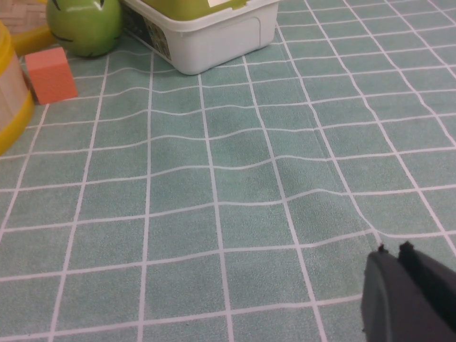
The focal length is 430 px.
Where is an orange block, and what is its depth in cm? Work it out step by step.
Pixel: (49, 69)
Endpoints: (44, 50), (57, 101)
Size in the image = sqrt((57 - 44)**2 + (101 - 50)**2) = 53 px
Physical size ~ 4.8 cm
Depth = focal length * physical size / size in the image = 430 * 4.8 / 53 = 38.9 cm
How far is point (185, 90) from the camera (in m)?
0.407
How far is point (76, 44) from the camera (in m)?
0.434
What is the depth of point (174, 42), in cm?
40.3
